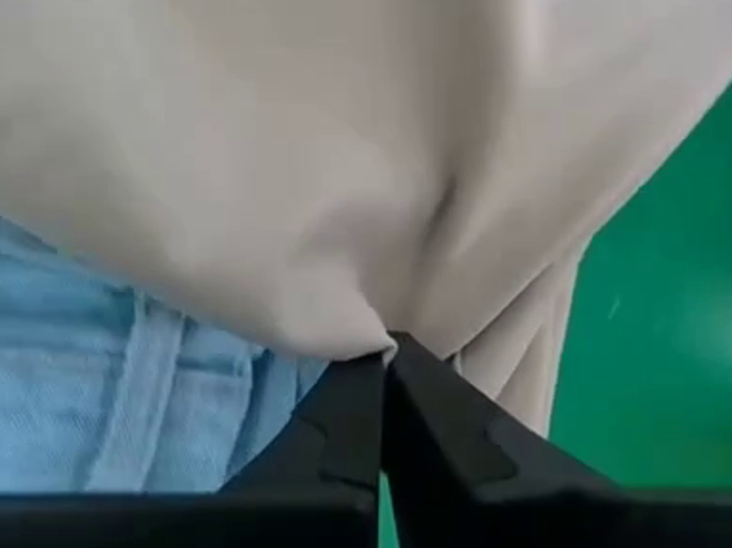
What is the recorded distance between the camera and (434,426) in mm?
75

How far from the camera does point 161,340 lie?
164 mm

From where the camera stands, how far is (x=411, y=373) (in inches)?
3.51

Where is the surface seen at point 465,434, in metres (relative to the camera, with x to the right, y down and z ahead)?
(0.011, 0.018, 0.071)

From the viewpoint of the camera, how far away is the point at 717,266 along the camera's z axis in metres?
0.304

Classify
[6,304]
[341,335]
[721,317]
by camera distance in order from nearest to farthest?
[341,335] < [6,304] < [721,317]

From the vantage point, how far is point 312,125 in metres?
0.146

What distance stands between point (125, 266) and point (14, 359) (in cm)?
4.8

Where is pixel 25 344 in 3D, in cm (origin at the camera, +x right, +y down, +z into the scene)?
(-8.6, 1.8, 15.0)

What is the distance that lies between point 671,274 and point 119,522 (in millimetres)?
303

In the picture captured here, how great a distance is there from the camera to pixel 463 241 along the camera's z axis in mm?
142

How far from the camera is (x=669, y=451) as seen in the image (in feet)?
1.011

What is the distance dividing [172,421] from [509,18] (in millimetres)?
136

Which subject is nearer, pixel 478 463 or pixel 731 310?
pixel 478 463

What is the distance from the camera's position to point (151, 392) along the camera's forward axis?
16.4 cm

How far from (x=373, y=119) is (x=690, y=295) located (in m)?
0.217

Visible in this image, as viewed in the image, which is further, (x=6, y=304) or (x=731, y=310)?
(x=731, y=310)

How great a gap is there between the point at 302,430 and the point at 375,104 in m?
0.100

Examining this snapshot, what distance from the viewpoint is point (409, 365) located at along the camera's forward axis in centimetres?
9.2

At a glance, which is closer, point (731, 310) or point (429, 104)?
point (429, 104)

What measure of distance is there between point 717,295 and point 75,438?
0.287 metres

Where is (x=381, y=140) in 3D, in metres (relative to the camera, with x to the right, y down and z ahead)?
(0.003, -0.032, 0.148)

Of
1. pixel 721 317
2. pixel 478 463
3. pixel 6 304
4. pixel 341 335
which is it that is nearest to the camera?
pixel 478 463
